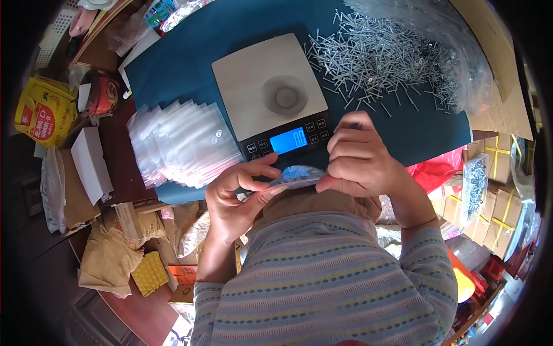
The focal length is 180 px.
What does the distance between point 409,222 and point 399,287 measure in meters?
0.149

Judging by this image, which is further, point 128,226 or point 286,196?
point 128,226

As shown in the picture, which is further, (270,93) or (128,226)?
(128,226)

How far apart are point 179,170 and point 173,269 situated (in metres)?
1.027

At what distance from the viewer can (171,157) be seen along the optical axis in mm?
315

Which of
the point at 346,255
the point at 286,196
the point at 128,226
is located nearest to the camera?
the point at 346,255

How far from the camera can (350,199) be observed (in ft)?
1.120

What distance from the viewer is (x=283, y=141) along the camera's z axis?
0.301 meters

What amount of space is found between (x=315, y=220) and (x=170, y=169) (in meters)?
0.305

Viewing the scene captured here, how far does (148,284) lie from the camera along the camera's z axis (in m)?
0.762

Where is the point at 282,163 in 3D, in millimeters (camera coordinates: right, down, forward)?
(10, -15, 322)

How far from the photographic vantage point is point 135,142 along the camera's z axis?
0.322m

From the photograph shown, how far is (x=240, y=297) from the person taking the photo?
19.3cm

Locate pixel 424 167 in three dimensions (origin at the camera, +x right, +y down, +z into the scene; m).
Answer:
(0.643, -0.019, 0.573)

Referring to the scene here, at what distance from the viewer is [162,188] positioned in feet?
1.135

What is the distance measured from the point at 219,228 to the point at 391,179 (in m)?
0.219

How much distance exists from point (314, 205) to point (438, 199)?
0.915 metres

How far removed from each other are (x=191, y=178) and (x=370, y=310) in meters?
0.366

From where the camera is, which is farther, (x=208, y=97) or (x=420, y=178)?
(x=420, y=178)

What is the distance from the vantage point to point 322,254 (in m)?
0.220

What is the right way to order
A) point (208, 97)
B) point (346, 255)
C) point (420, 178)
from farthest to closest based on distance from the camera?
point (420, 178), point (208, 97), point (346, 255)

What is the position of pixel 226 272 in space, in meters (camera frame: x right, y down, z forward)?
(-0.088, 0.177, 0.267)

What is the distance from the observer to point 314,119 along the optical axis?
0.933 feet
